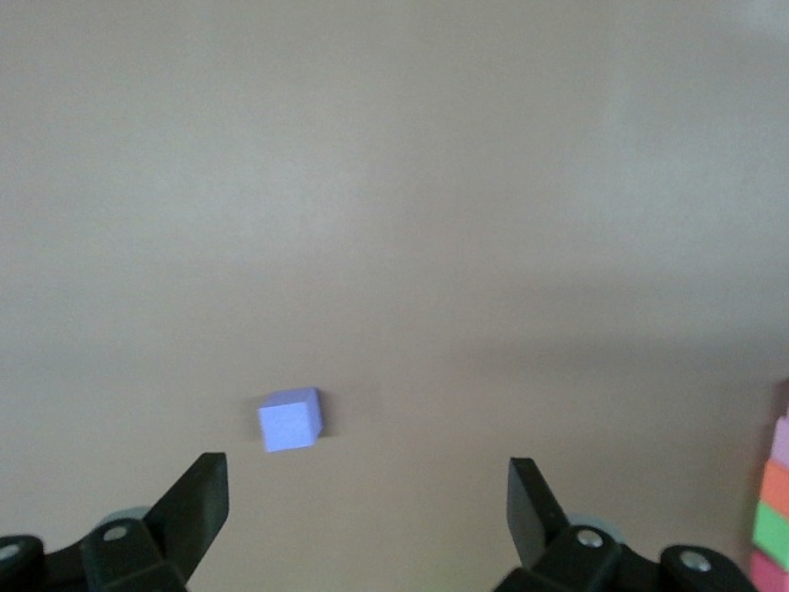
Counting pixel columns from the left edge, does the green block @ (768, 537) sit in a lower-numbered column than the blue block @ (291, 424)?
A: yes
B: no
-> B: no
Knock the blue block @ (291, 424) into the green block @ (768, 537): which way does the green block @ (768, 537) go on camera, left or right?
A: left
B: right
-> B: right
Would the pink block @ (771, 572) sit on the right once the photo is rotated through 180 degrees?
A: no
B: yes
-> A: no
Pushing the pink block @ (771, 572) rightward: does that bring it nearer the image centre?
A: no
B: yes
-> A: no
